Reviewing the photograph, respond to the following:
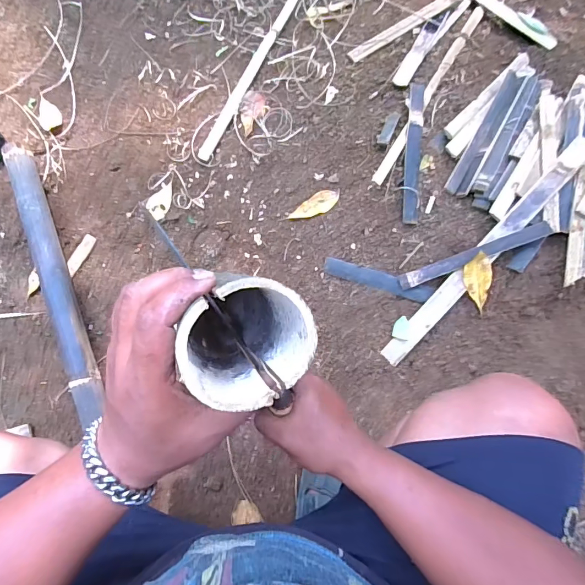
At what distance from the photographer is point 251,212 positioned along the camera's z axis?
2.726 feet

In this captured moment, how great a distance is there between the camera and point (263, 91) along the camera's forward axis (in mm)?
877

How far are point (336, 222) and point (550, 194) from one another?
1.134 ft

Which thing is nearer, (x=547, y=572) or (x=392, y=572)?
(x=547, y=572)

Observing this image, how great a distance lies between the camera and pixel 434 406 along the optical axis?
1.574 ft

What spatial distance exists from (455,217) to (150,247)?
0.57 metres

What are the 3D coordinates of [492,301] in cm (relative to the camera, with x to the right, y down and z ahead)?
(34.1, 1.9, 78.9)

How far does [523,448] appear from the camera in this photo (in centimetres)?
42.4

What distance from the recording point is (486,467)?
0.42 metres

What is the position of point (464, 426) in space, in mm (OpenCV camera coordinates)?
(171, 139, 448)

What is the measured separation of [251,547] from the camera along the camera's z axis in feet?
1.07

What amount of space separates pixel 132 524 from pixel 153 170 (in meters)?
0.65

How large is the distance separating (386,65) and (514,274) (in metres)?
0.47

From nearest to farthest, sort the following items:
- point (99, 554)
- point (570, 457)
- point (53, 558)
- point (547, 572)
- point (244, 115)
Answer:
point (53, 558)
point (547, 572)
point (99, 554)
point (570, 457)
point (244, 115)

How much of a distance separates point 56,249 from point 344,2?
771mm

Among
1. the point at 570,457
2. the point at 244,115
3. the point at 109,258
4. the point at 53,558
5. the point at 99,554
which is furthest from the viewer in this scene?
the point at 244,115

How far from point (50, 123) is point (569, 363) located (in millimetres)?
1094

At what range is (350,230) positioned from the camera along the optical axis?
820 millimetres

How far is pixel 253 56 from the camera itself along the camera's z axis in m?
0.89

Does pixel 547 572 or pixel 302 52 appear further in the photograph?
pixel 302 52

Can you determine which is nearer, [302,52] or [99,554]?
[99,554]

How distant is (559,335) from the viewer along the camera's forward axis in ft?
2.71

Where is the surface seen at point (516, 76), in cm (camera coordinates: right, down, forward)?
(39.7, -39.0, 84.9)
